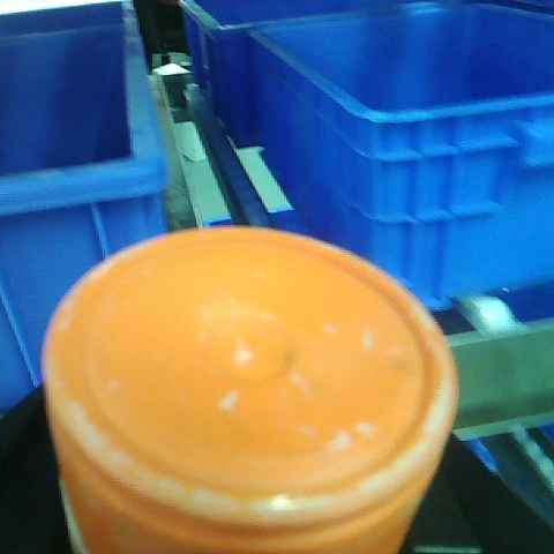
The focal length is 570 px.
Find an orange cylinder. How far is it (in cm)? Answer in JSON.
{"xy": [252, 387], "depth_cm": 7.6}
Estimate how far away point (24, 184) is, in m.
0.296
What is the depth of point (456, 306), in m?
0.444
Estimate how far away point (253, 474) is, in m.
0.066
